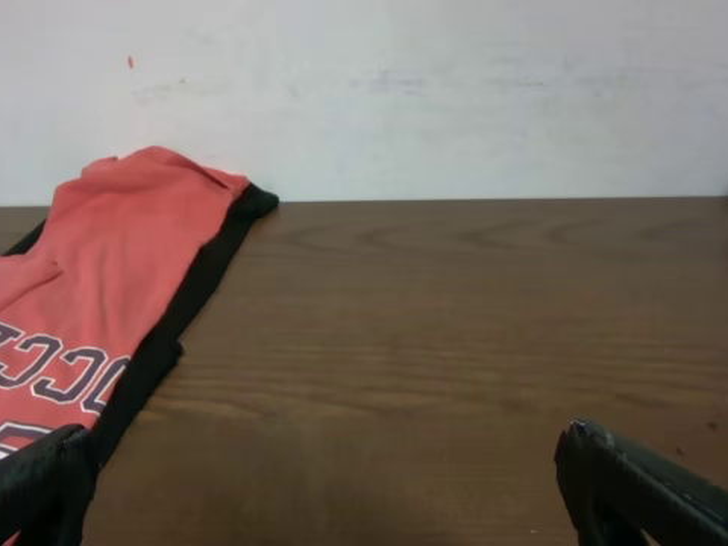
A string stretched from point (542,316) to point (545,278) would measure 65 millimeters.
The distance from the camera to point (361,370) comes out to 357 millimeters.
From the lens, point (182,234) is about 495 millimeters away.
Measured from the camera, point (9,496) is 66 millimeters away.
From the viewpoint of this photo, point (542,316) is 424 millimeters away.
